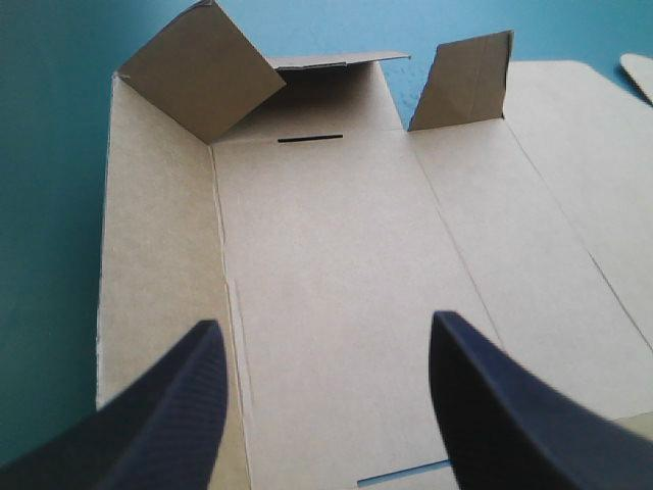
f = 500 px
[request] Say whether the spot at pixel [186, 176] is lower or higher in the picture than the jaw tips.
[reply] higher
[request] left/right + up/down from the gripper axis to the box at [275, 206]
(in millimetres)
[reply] left: 36 mm and down: 61 mm
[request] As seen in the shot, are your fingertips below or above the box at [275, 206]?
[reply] below
